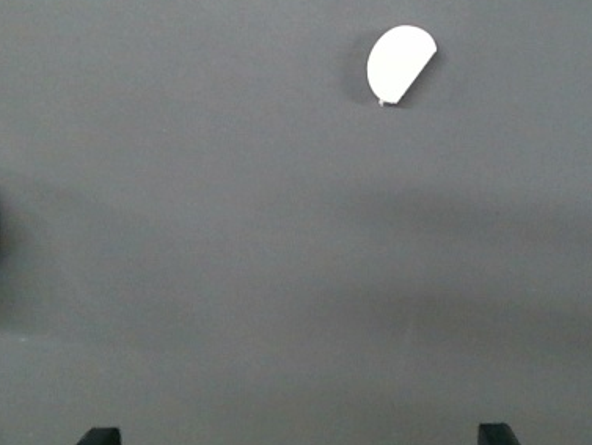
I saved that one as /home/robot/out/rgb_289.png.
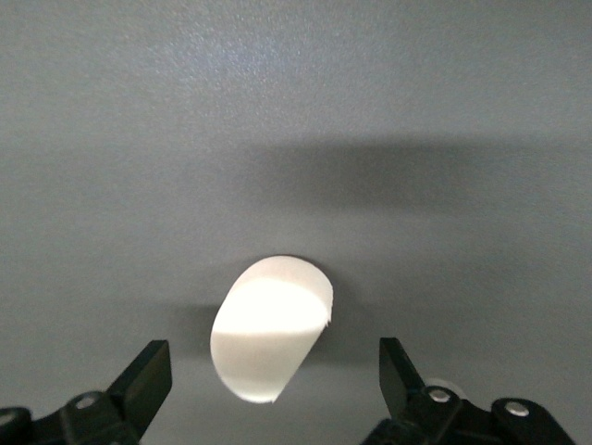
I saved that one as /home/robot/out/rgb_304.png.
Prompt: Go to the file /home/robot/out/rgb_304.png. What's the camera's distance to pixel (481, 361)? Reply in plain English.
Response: Roughly 18.9 centimeters.

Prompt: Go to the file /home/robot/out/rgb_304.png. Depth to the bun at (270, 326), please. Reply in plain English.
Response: Estimated at 14.7 centimeters.

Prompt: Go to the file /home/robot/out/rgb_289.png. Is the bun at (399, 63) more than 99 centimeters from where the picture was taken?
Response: no

